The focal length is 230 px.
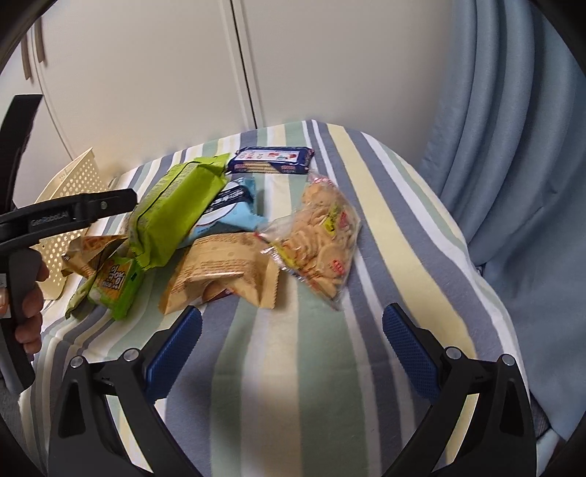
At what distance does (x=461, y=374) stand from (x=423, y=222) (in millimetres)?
205

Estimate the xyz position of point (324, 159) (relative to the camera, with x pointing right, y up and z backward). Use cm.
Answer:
(4.6, 12.3, -31.6)

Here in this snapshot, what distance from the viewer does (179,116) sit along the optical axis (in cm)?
34.1

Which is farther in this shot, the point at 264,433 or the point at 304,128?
the point at 304,128

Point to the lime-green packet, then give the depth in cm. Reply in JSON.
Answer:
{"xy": [176, 213], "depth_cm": 20.7}

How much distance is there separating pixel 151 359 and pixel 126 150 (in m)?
0.493

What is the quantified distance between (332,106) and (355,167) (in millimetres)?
169

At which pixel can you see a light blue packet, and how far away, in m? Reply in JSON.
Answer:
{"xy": [231, 209], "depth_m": 0.222}

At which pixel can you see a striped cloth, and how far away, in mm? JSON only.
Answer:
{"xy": [286, 367], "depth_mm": 121}

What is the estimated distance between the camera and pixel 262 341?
14.4cm

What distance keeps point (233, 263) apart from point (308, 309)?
0.220ft

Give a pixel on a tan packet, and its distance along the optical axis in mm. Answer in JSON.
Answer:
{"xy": [227, 272], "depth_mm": 158}

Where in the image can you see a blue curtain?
[513, 147]

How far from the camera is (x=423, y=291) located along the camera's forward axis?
153 mm

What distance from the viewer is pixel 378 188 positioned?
0.269m

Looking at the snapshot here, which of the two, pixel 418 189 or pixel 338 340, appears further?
pixel 418 189

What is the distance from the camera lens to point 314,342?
0.138m

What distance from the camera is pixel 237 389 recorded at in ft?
0.366

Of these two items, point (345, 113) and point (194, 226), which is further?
point (345, 113)

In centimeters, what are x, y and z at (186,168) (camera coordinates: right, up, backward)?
(-12.1, 8.4, -22.6)

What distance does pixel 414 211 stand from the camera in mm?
235

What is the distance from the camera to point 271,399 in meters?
0.106
